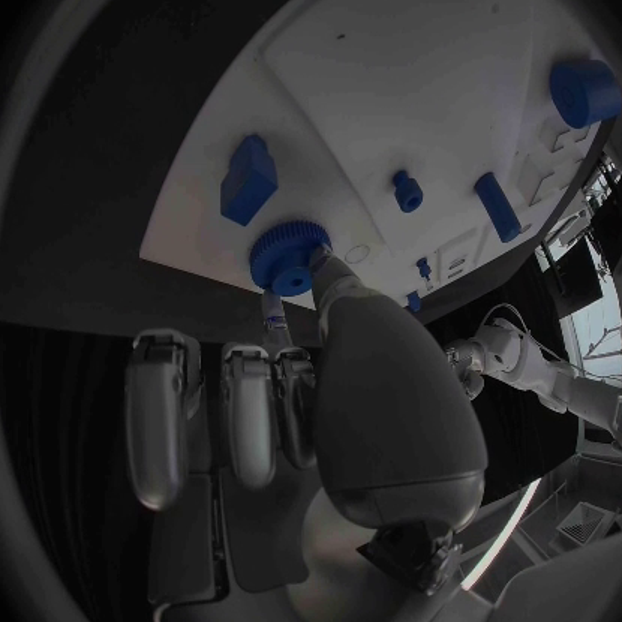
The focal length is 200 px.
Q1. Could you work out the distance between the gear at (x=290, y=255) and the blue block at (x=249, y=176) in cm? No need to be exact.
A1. 6cm

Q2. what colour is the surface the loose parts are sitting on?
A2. It's white, though it looks greyish in the dim light.

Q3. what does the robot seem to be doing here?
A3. It looks like it's grasping or placing a toothed part, probably for a sorting or assembly task.

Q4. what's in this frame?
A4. A wrist-cam view of a robot hand with grey fingers at a blue gear on a white surface, with other blue parts scattered around and another robot arm off to the right.

